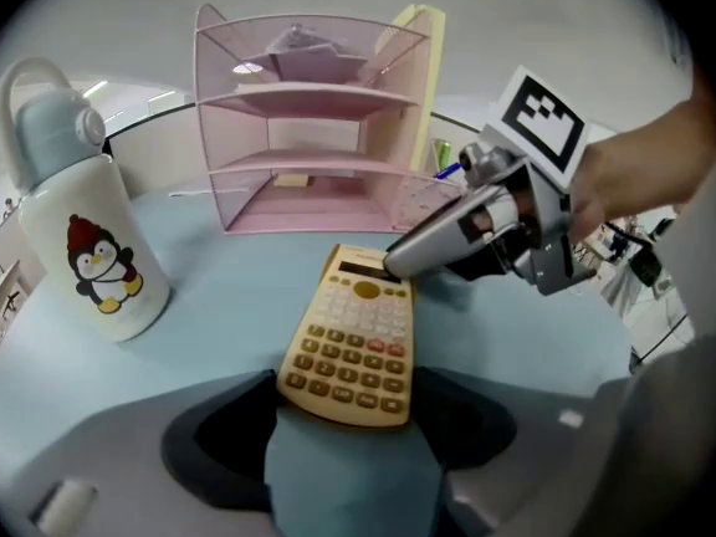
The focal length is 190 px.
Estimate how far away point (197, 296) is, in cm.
14.5
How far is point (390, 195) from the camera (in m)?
0.24
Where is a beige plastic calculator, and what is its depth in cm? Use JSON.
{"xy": [347, 363], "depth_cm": 9.8}
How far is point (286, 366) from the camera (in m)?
0.09
